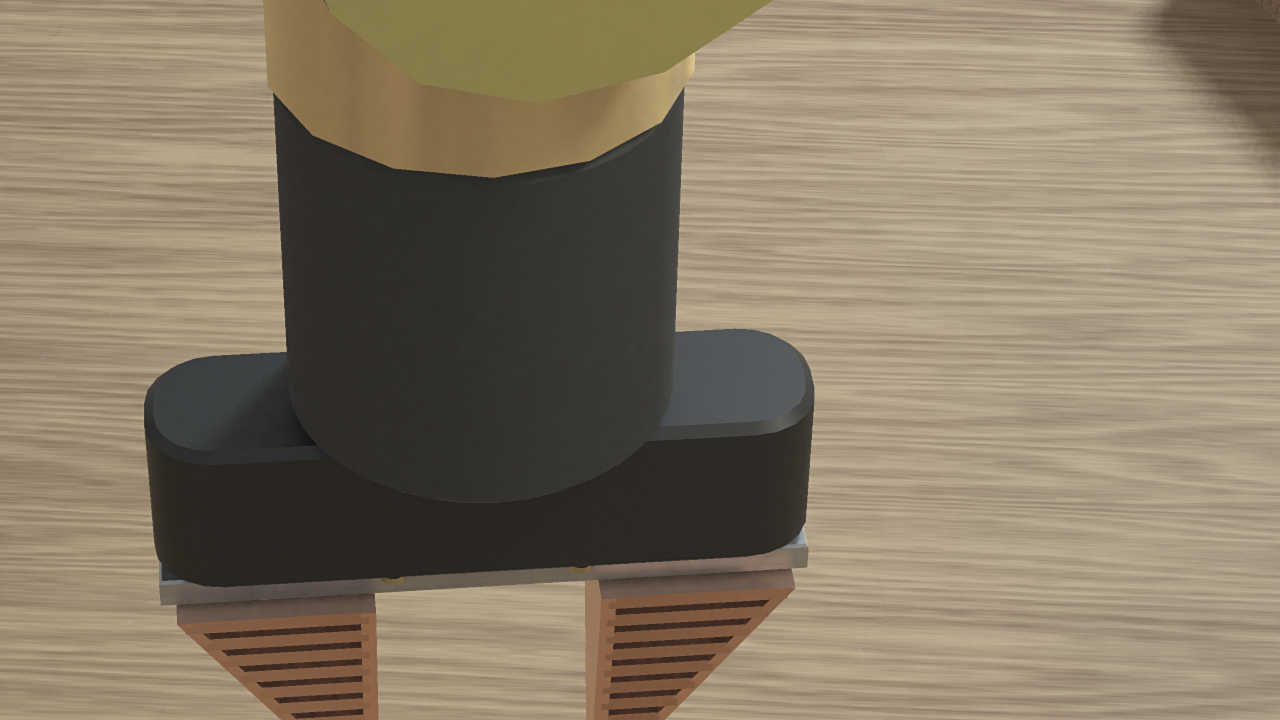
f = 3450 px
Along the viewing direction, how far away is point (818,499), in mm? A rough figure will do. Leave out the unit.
1203
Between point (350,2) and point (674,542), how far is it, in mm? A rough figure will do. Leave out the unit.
162
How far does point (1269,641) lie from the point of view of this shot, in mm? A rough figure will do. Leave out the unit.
1151
